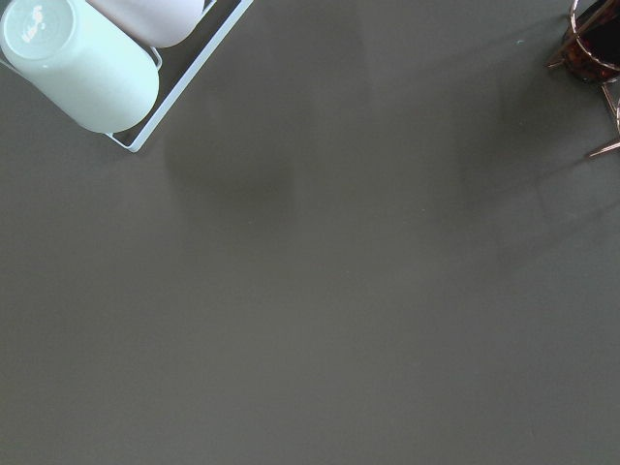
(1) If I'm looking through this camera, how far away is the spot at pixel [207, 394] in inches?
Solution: 15.6 inches.
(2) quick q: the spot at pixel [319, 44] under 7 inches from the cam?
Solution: Nope.
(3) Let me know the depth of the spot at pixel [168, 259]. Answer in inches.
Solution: 16.1 inches.
